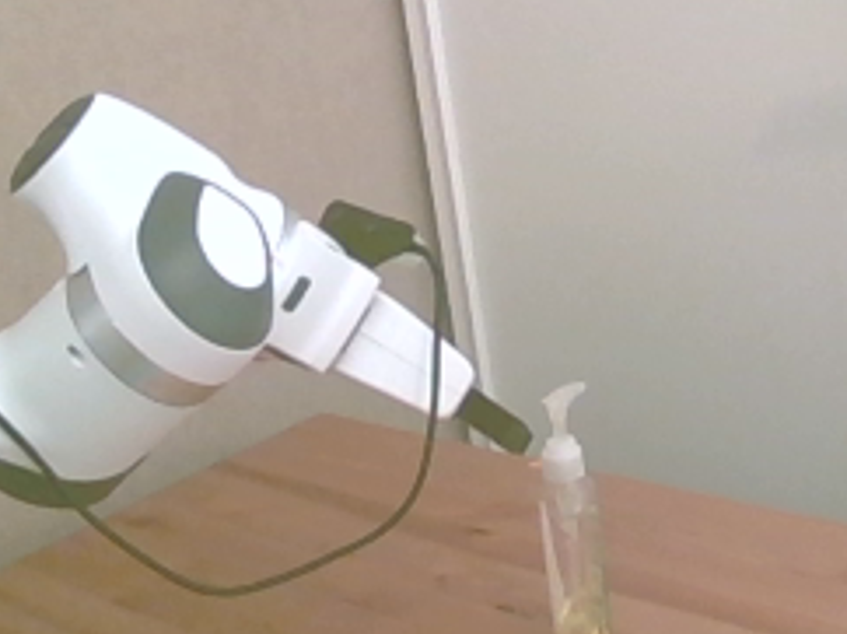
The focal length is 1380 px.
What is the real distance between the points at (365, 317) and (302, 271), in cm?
4.4
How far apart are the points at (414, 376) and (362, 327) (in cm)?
4.0
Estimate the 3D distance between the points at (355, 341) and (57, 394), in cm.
16.2
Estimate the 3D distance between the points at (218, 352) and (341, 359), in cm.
10.2
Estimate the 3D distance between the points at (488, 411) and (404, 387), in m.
0.103
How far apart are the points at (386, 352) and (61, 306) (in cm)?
17.5
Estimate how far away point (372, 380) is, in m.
0.757
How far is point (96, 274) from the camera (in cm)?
66.4
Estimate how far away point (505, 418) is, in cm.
86.8
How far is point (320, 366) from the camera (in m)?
0.748
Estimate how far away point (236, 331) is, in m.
0.670
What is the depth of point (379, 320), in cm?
76.1
